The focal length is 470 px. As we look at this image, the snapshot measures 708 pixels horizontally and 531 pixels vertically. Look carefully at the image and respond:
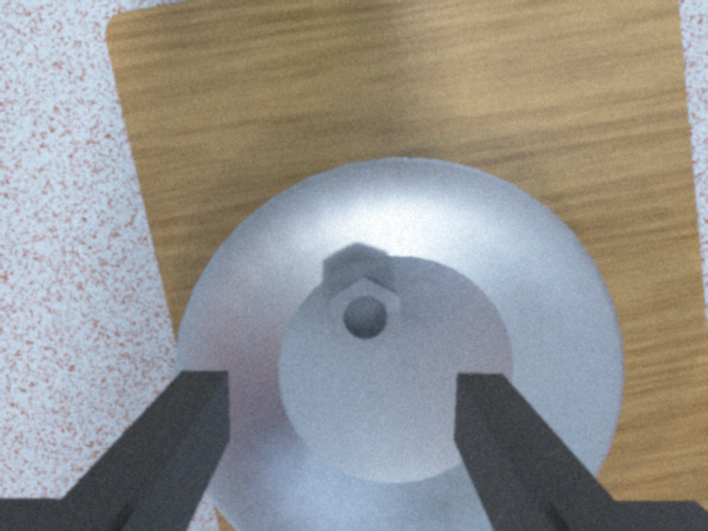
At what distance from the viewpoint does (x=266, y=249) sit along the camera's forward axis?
0.700ft

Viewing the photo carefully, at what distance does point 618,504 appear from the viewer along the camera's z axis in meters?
0.071

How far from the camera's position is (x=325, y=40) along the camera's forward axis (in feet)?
0.723

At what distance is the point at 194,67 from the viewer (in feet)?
0.722

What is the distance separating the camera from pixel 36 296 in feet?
0.759

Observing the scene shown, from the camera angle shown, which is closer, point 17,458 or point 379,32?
point 379,32

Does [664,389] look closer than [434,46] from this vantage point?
No

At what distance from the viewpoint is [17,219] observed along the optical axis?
0.227 m

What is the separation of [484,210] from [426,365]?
82 millimetres

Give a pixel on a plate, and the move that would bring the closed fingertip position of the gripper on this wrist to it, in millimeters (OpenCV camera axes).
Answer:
[396,403], offset (24, 31, 108)

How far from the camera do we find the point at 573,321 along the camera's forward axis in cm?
22.3

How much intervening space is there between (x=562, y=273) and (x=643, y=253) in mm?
54

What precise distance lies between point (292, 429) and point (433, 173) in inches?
5.64

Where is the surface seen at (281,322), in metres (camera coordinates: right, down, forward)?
(-0.035, 0.028, 0.230)

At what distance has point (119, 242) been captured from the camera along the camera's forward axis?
0.753 feet

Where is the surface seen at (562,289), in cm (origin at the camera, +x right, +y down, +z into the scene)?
(9.7, 1.1, 22.0)

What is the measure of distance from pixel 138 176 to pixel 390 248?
125 millimetres

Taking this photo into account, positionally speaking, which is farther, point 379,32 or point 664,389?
point 664,389
